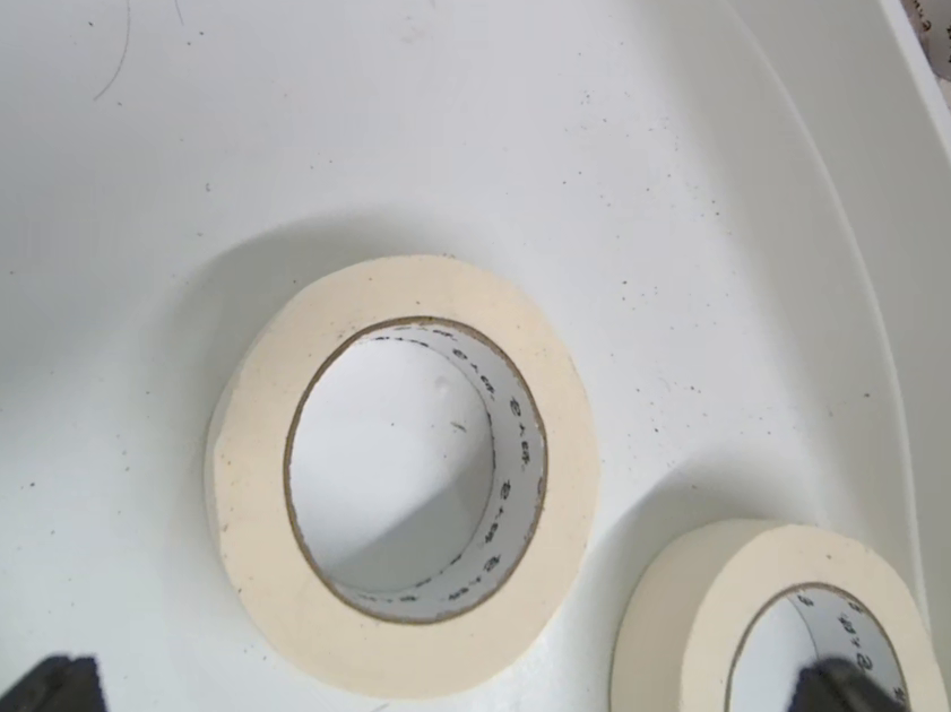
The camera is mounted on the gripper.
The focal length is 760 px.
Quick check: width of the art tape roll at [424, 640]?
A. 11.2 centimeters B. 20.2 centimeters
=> A
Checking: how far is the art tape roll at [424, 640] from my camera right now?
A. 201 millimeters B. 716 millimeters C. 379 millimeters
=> A
